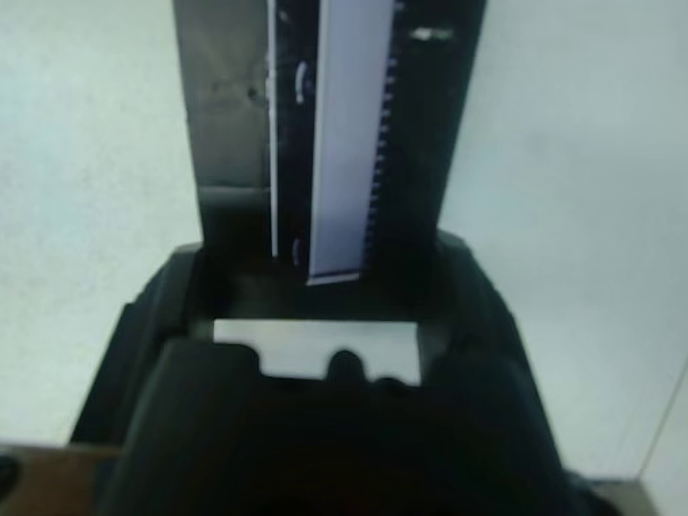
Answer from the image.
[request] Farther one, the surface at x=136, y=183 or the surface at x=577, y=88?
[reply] surface at x=577, y=88
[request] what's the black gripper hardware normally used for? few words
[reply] grasping and holding objects
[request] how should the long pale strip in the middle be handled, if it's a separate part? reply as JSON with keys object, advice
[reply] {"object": "long pale strip", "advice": "Get a sharper view first to confirm it is a separate part, then grip lightly by its long edges and avoid bending it."}
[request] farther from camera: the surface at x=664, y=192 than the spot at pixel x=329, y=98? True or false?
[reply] true
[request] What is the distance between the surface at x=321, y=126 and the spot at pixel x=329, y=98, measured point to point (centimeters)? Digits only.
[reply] 0.6
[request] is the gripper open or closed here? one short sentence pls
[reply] It looks at least partly open, though the blur makes it hard to be certain.
